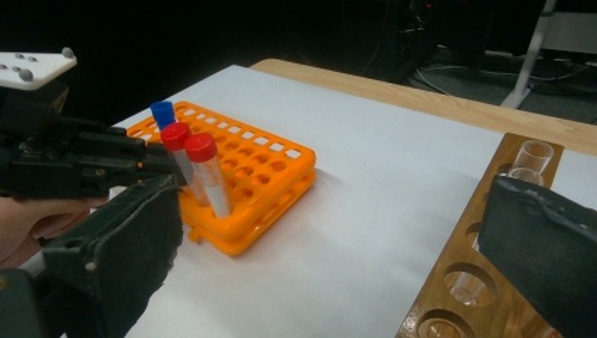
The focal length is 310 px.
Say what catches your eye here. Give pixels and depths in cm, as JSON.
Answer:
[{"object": "wooden rack", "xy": [493, 280], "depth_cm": 14.2}]

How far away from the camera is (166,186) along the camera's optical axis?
0.079 meters

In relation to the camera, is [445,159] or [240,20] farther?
[240,20]

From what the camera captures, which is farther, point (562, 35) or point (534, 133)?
point (562, 35)

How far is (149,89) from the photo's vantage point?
1104 mm

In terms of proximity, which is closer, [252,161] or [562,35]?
[252,161]

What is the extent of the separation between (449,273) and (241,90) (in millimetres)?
467

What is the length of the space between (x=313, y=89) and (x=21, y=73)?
38.0cm

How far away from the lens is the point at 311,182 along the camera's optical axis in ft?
1.037

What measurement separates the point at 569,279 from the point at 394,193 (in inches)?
9.90

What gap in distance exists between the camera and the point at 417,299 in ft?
0.467

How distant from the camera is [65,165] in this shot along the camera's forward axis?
0.661 feet

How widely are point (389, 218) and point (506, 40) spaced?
6.621 feet

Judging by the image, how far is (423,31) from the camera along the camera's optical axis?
1757 millimetres

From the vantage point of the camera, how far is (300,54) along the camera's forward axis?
1690 millimetres

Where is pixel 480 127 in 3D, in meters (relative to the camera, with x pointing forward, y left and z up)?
(0.402, -0.241, 0.054)

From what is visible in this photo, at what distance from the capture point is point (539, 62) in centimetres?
167.1

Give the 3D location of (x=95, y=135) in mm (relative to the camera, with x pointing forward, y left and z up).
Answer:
(249, 166, 27)
